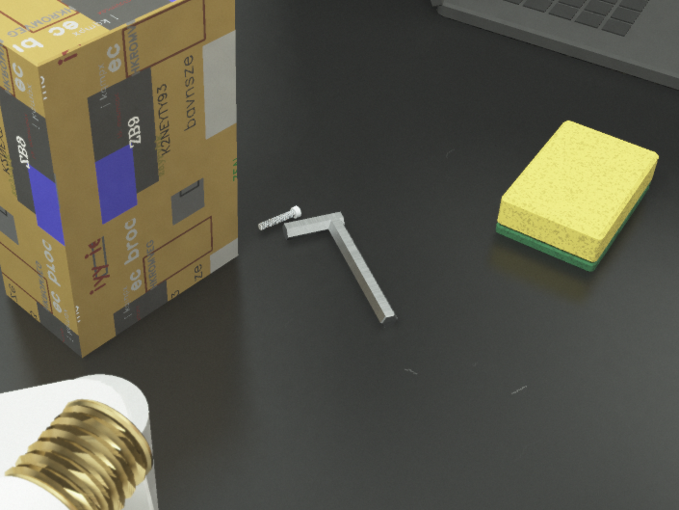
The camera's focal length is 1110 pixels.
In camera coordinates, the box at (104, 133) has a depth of 45.8 centimetres.
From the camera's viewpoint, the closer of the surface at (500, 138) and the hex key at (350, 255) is the hex key at (350, 255).
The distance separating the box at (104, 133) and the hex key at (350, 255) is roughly 16.4 centimetres.
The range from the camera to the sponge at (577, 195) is 59.3 centimetres.
